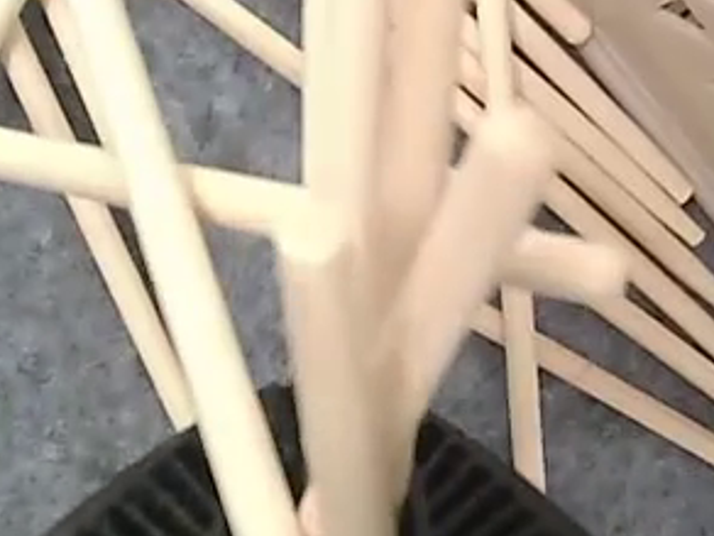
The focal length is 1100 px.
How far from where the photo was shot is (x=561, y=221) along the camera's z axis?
21.2 cm

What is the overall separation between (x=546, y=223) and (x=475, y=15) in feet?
0.138

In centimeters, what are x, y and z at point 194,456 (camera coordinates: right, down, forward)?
(-1.7, 1.9, 11.5)

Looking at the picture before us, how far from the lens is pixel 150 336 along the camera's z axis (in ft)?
0.633

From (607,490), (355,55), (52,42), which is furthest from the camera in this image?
(607,490)

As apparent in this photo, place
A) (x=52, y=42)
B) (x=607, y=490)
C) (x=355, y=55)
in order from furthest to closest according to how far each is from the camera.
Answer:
(x=607, y=490), (x=52, y=42), (x=355, y=55)

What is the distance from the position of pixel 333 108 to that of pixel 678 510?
5.64 inches

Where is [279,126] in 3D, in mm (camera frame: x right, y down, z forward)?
(-14, -26, 201)

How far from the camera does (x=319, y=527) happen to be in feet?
0.383

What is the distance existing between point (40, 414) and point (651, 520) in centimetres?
11.7

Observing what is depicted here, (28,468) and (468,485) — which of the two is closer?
(468,485)

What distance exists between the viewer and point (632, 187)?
21.0 cm

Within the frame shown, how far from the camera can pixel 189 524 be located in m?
0.106

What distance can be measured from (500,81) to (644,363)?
2.47 inches

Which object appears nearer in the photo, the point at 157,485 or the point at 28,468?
the point at 157,485

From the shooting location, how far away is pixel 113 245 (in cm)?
19.2

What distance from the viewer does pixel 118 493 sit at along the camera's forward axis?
0.108 metres

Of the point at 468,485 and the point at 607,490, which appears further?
the point at 607,490

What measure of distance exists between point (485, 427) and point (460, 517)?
0.101 m

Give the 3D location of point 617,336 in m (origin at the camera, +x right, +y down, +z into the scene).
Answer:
(0.051, 0.013, 0.214)

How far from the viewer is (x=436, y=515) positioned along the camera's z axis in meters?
0.110

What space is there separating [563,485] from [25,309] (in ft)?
0.344

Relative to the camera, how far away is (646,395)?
213mm
